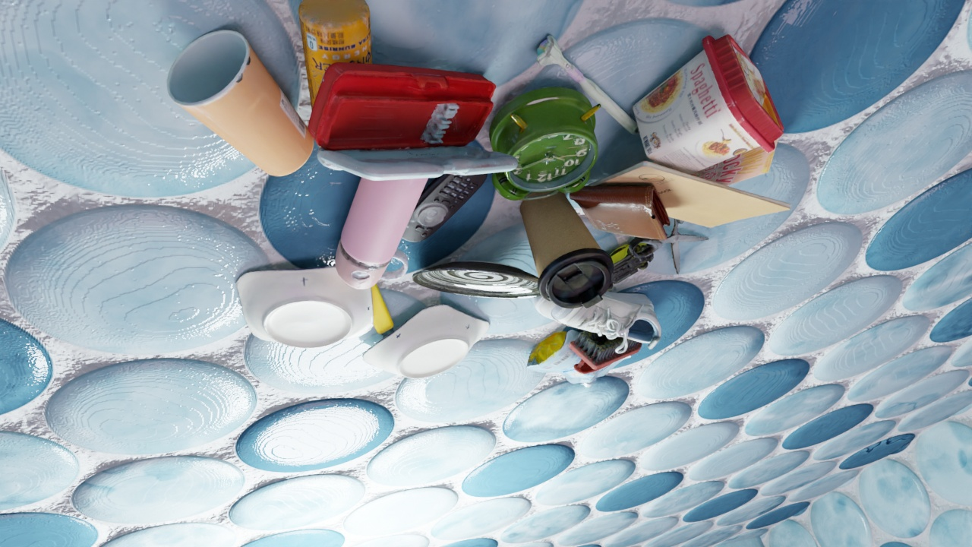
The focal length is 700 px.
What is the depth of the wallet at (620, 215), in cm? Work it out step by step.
Edge pixels: (570, 198), (665, 208)
Actual size ≈ 11.7 cm
Apparent size = √((665 - 570)² + (208 - 198)²) = 96 px
Distance = focal length · actual size / apparent size = 700 · 11.7 / 96 = 85.3 cm
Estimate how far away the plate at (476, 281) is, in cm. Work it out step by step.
Edge pixels: (413, 274), (538, 283)
Actual size ≈ 16.2 cm
Apparent size = √((538 - 413)² + (283 - 274)²) = 125 px
Distance = focal length · actual size / apparent size = 700 · 16.2 / 125 = 90.7 cm
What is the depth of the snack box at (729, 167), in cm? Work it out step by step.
Edge pixels: (698, 176), (774, 150)
Actual size ≈ 10.2 cm
Apparent size = √((774 - 698)² + (176 - 150)²) = 80 px
Distance = focal length · actual size / apparent size = 700 · 10.2 / 80 = 89.2 cm
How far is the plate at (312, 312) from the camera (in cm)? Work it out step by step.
Edge pixels: (242, 311), (371, 305)
Actual size ≈ 16.4 cm
Apparent size = √((371 - 242)² + (311 - 305)²) = 129 px
Distance = focal length · actual size / apparent size = 700 · 16.4 / 129 = 89.0 cm
